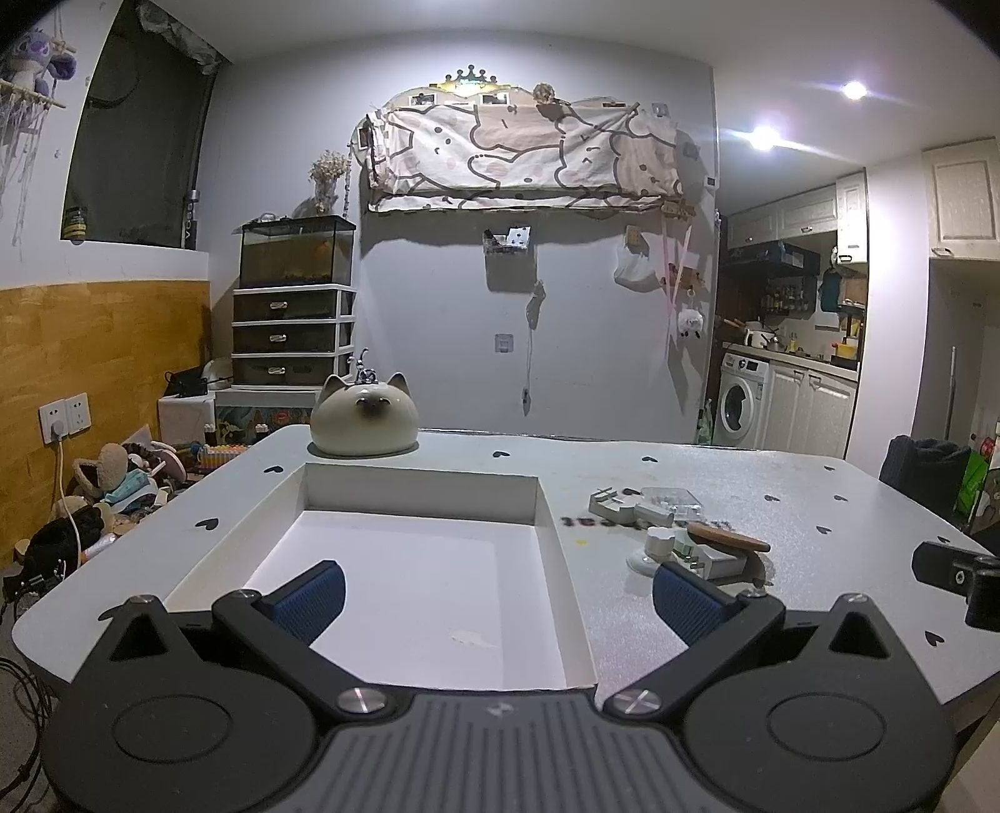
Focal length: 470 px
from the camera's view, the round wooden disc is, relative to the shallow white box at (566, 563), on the right.
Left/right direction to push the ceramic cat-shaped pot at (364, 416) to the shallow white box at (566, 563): right.
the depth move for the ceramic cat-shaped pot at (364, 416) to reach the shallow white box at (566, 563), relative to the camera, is closer
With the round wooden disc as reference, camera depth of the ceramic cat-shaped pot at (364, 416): farther.
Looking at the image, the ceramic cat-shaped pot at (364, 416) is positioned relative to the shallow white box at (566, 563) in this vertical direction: up.
